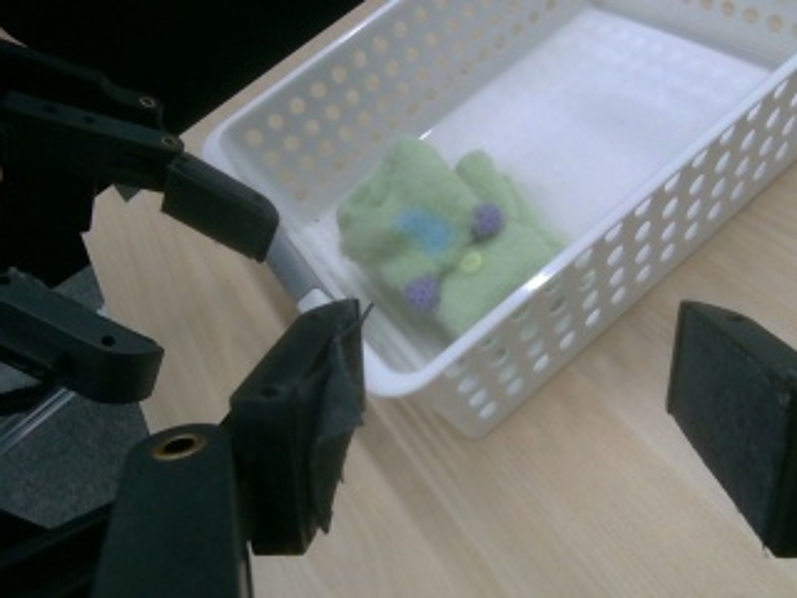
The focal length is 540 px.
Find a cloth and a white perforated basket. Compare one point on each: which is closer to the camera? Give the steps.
Cloth: at (444, 232), depth ≈ 24.6 cm
White perforated basket: at (641, 105), depth ≈ 31.6 cm
Depths: 24.6 < 31.6
Closer to the camera: cloth
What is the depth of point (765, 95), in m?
0.190
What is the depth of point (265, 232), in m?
0.198
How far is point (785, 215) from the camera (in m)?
0.252
